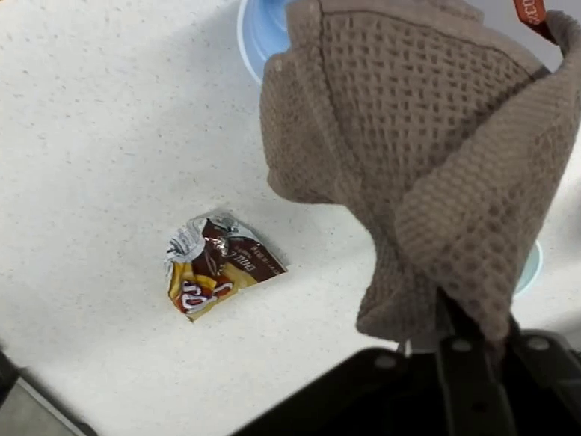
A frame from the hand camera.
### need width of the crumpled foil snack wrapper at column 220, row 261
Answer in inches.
3.7 inches

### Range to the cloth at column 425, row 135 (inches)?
5.9 inches

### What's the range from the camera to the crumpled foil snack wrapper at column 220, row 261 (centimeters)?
51.0 centimeters

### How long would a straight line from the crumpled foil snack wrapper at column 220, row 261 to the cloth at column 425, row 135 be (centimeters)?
39.3 centimeters

